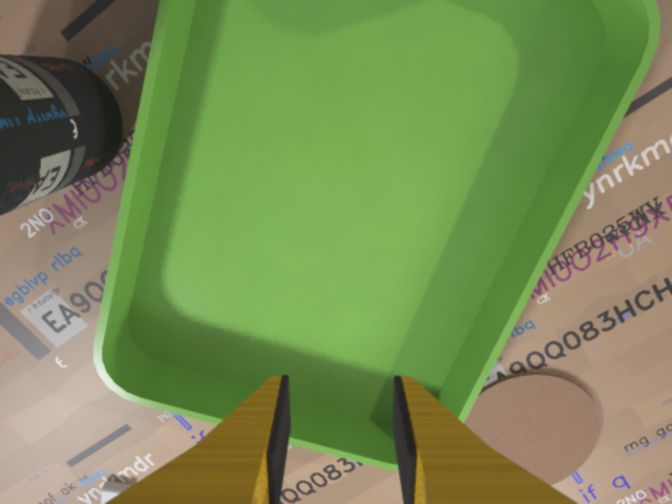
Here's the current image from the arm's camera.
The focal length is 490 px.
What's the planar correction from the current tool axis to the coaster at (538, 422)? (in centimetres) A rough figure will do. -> Right: 14 cm / down: 15 cm
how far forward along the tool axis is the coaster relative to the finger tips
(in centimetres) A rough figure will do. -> Approximately 19 cm
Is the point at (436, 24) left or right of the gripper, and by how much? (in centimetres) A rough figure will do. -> Right: 5 cm
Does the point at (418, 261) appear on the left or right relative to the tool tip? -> Right
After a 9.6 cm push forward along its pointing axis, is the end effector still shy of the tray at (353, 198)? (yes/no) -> Yes
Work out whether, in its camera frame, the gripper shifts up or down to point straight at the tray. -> Up
